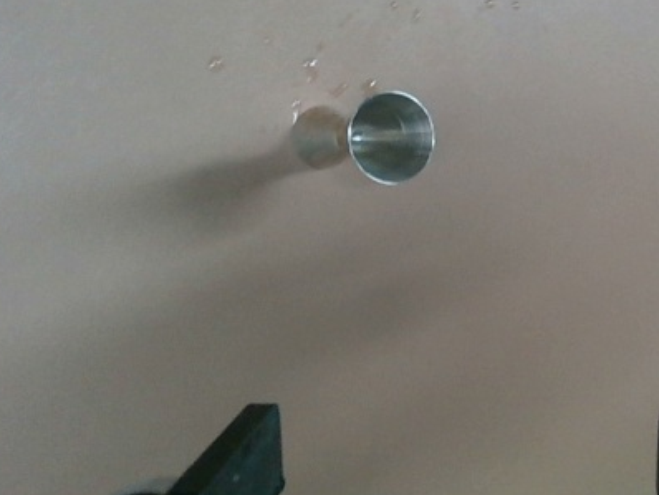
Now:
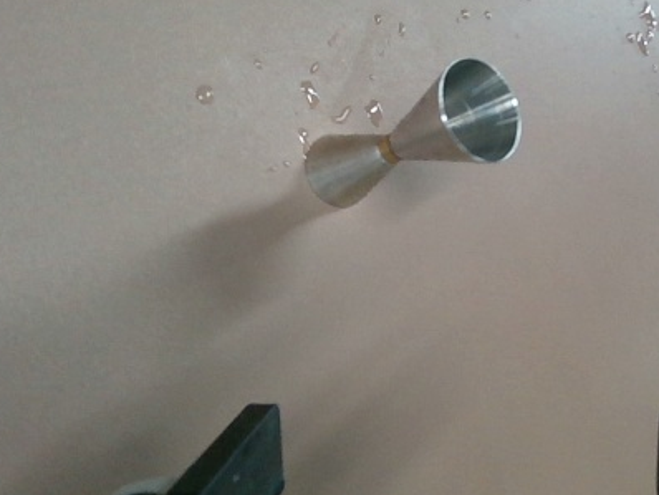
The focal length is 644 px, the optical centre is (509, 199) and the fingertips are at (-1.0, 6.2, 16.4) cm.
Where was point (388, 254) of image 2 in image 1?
[356, 213]
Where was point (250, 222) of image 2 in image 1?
[235, 171]
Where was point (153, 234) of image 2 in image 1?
[149, 172]
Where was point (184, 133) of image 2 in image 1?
[188, 95]
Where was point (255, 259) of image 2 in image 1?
[234, 201]
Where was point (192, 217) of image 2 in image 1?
[185, 162]
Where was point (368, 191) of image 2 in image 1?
[339, 162]
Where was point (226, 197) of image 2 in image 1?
[216, 148]
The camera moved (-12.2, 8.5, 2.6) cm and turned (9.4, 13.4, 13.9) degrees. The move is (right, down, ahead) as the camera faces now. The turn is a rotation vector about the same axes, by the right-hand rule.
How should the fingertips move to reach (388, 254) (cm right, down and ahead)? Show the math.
Same point in image 1: (356, 213)
Lens distortion: small
Corrected for the turn = (356, 213) rotated by (-9.4, -13.4, -13.9) degrees = (202, 386)
Parallax in x = 202 − 388 = -186 px
Pixels from centre = 202 − 509 = -307 px
Depth = (focal length × move right − pixels from centre × move ahead) / parallax = (644 × (-12.2) − (-307) × 2.6) / (-186) = (-7856.8 − (-798.2)) / (-186) = -7058.6 / (-186) = 37.9 cm
Right of the camera = (x − centre x) × depth / focal length = (388 − 509) × 37.9 / 644 = -7.1 cm
Down from the camera = (y − centre y) × depth / focal length = (254 − 199) × 37.9 / 644 = 3.2 cm
Offset = (right, down, depth) − fingertips = (-7.1, 3.2, 37.9) − (-1.0, 6.2, 16.4) = (-6.1, -3.0, 21.5) cm
If I closed now, would that point be between the fingertips? no
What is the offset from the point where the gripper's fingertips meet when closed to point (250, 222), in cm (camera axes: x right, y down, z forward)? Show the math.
Same point in image 1: (235, 171)
Lens distortion: small
Corrected for the turn = (235, 171) rotated by (-9.4, -13.4, -13.9) degrees = (44, 378)
Parallax in x = 44 − 250 = -206 px
Pixels from centre = 44 − 509 = -465 px
Depth = (focal length × move right − pixels from centre × move ahead) / parallax = (644 × (-12.2) − (-465) × 2.6) / (-206) = (-7856.8 − (-1209)) / (-206) = -6647.8 / (-206) = 32.3 cm
Right of the camera = (x − centre x) × depth / focal length = (250 − 509) × 32.3 / 644 = -13.0 cm
Down from the camera = (y − centre y) × depth / focal length = (222 − 199) × 32.3 / 644 = 1.2 cm
Offset = (right, down, depth) − fingertips = (-13.0, 1.2, 32.3) − (-1.0, 6.2, 16.4) = (-12.0, -5.0, 15.9) cm
If I closed now, would that point be between the fingertips? no
